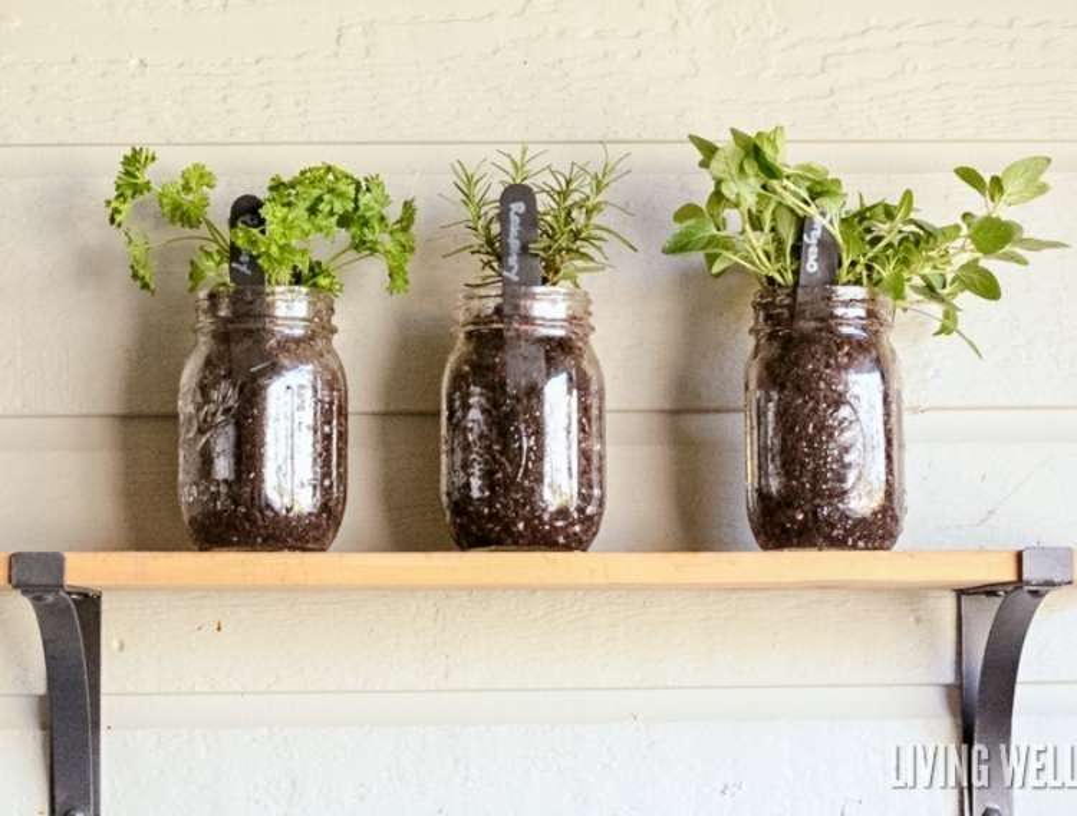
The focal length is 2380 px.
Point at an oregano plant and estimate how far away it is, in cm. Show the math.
Location: (859, 229)
Edges: (684, 206), (1063, 246)
Size in pixels = √((1063 - 684)² + (246 - 206)²) = 381 px
Real size ≈ 19.2 cm
Distance from the camera = focal length × real size / size in pixels = 2380 × 19.2 / 381 = 119.9 cm
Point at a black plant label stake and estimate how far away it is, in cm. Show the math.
Location: (520, 283)
Edges: (517, 184), (521, 391)
Size in pixels = √((521 - 517)² + (391 - 184)²) = 207 px
Real size ≈ 10.3 cm
Distance from the camera = focal length × real size / size in pixels = 2380 × 10.3 / 207 = 118.4 cm
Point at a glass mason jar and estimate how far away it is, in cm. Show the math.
Location: (263, 421)
Edges: (263, 548), (266, 289)
Size in pixels = √((266 - 263)² + (548 - 289)²) = 259 px
Real size ≈ 12.7 cm
Distance from the camera = focal length × real size / size in pixels = 2380 × 12.7 / 259 = 116.7 cm
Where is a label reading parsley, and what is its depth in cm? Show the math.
Location: (239, 256)
Edges: (244, 285), (246, 196)
Size in pixels = √((246 - 244)² + (285 - 196)²) = 89 px
Real size ≈ 4.4 cm
Distance from the camera = focal length × real size / size in pixels = 2380 × 4.4 / 89 = 117.7 cm
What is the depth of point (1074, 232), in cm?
128.0
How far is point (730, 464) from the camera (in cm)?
125.9
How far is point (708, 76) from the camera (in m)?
1.281
